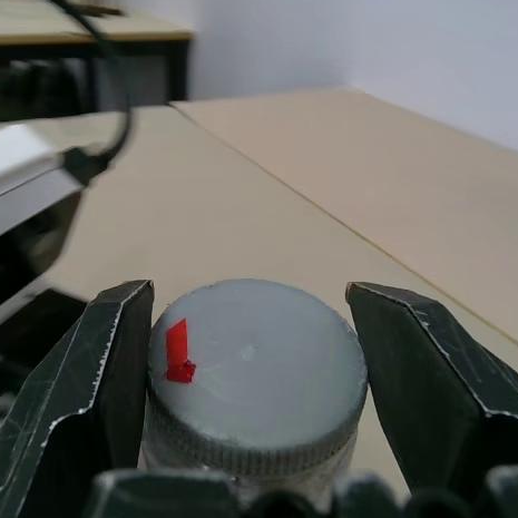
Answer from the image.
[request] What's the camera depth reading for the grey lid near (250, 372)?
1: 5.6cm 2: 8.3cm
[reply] 2
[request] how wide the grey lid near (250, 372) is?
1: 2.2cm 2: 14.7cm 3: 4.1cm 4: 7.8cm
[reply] 3
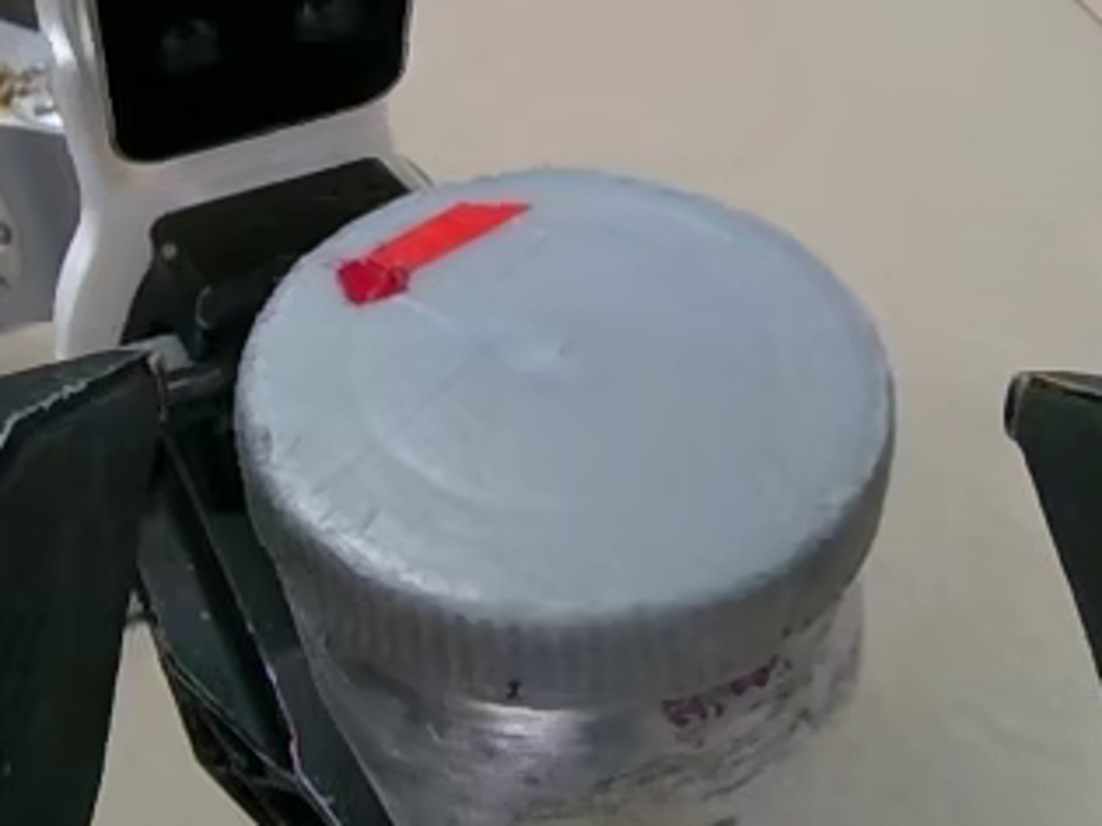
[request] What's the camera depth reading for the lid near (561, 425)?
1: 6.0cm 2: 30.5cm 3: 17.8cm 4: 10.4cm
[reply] 4
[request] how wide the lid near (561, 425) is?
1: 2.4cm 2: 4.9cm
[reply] 2
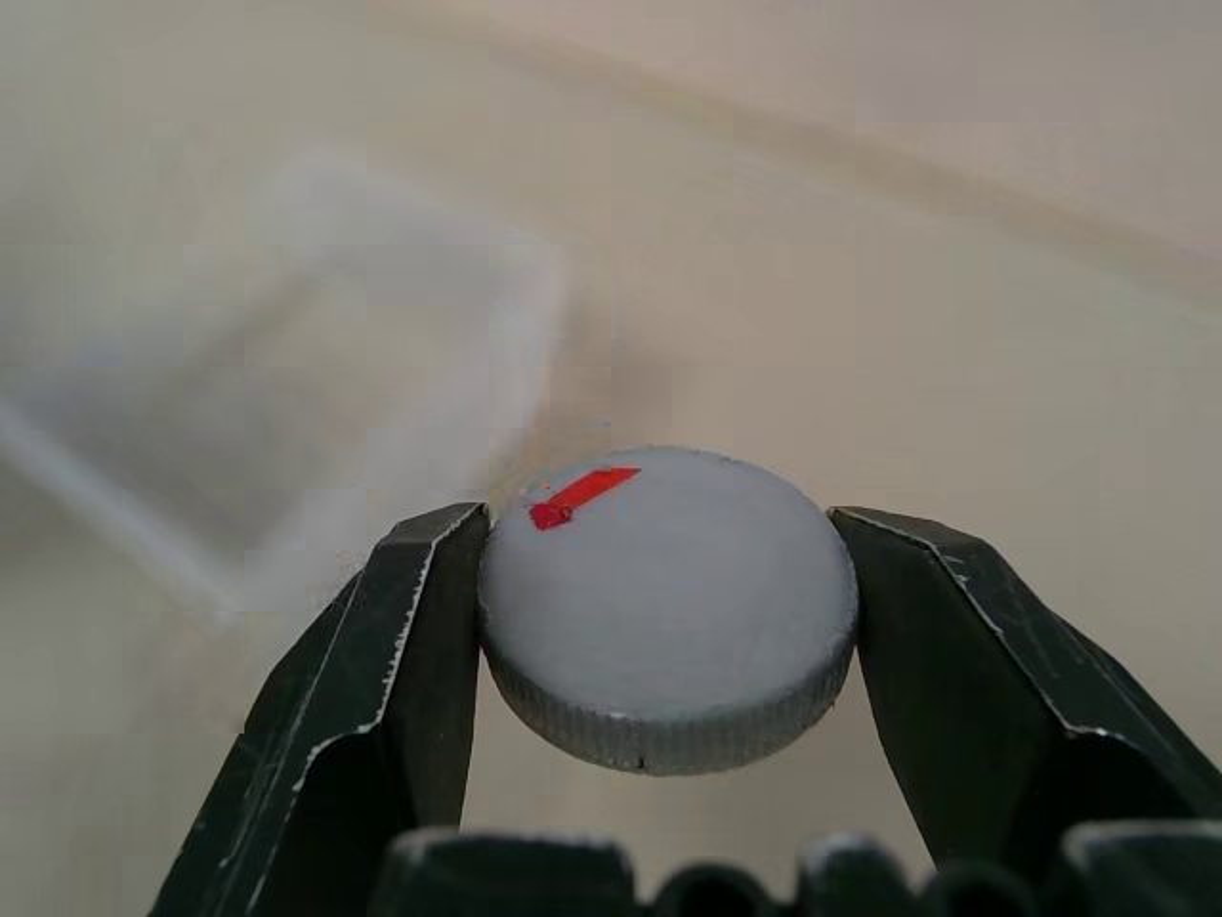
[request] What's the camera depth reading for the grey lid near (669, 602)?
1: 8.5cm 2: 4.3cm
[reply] 1
